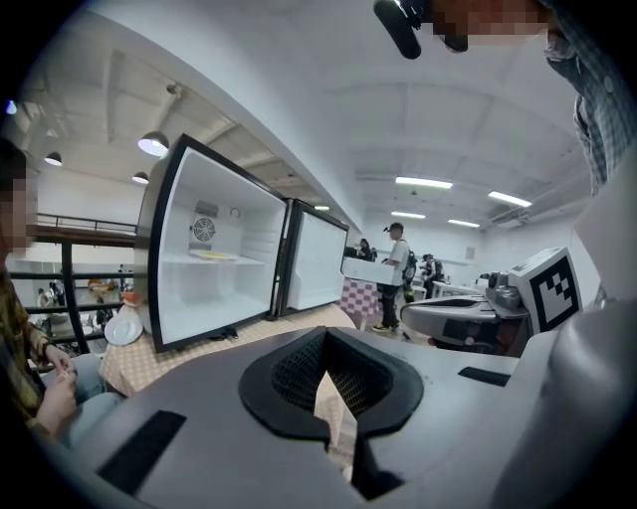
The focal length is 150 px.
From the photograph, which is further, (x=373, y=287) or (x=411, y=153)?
(x=411, y=153)

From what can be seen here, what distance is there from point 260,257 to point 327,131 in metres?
2.628

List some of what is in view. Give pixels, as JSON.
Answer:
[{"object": "plate", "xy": [214, 255]}]

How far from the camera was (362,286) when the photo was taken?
1699 mm

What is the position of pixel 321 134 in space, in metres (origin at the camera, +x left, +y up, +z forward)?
(0.001, 1.857, 2.025)

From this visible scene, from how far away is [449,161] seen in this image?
2415 millimetres

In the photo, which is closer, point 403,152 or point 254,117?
point 254,117

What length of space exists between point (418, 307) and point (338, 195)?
319.7 centimetres

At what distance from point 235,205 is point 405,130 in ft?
10.342

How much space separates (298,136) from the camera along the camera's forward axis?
1595 mm

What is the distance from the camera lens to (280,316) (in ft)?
1.792

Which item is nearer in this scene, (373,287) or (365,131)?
(373,287)

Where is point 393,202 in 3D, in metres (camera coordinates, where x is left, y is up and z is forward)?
(-2.493, 1.739, 4.826)

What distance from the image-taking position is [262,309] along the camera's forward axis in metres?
0.522

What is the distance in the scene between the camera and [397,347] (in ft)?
0.223

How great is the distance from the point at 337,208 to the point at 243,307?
10.733ft

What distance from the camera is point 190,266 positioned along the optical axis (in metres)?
0.425

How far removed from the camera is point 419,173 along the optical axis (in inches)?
125.77
